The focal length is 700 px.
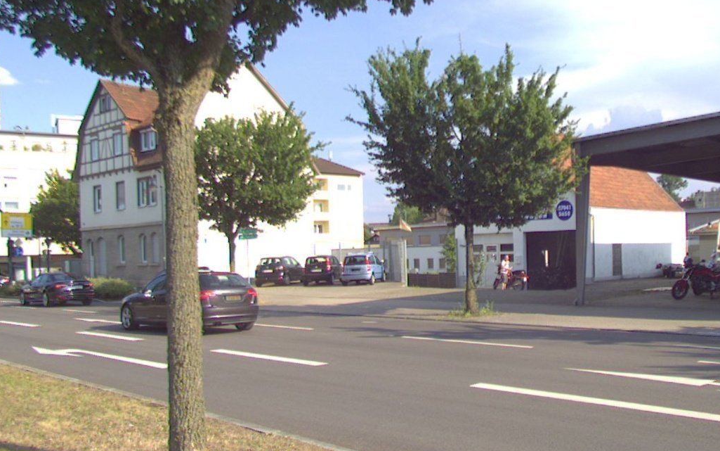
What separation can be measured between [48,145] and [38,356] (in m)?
68.8

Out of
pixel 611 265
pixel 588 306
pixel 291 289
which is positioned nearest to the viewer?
pixel 588 306

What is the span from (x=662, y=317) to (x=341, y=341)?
8.09m

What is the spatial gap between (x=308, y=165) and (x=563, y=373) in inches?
776

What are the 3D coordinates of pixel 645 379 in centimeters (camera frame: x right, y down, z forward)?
(353, 184, 825)

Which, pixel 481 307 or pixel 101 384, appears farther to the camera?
pixel 481 307

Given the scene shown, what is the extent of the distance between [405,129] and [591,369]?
11.7 metres

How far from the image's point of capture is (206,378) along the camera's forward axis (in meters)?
9.61

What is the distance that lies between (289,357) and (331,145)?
16435 mm

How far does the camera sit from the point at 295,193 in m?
26.3

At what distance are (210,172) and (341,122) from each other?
36.8 feet

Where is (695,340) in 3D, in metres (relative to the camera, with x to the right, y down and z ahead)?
(6.22, 2.06, 12.31)

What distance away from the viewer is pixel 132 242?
40.5 m

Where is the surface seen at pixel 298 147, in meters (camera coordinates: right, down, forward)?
(-2.17, -2.78, 26.52)

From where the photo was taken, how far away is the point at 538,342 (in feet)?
41.1

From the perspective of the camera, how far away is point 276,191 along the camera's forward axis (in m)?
25.3

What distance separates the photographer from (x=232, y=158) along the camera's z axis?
25904mm

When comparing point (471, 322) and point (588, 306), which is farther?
point (588, 306)

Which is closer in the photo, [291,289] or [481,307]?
[481,307]

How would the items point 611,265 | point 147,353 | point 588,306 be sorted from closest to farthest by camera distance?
point 147,353, point 588,306, point 611,265

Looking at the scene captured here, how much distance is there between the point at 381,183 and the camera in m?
20.8

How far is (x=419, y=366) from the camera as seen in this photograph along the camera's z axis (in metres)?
10.1

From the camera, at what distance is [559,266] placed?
3602cm
